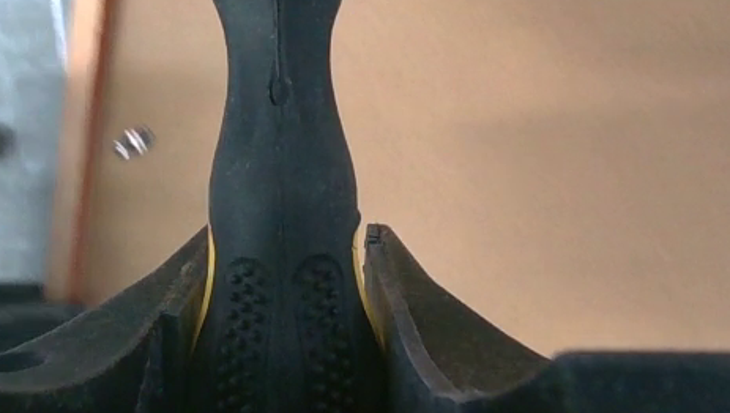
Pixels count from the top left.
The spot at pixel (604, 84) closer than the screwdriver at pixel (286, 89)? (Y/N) N
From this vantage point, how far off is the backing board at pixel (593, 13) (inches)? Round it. I'd say 9in.
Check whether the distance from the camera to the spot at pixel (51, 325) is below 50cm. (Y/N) Y
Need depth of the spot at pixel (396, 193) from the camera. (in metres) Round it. Around 0.28m.
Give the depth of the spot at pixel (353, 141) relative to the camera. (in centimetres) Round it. Depth: 27cm.
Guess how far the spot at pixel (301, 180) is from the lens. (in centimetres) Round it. It's 10cm away.
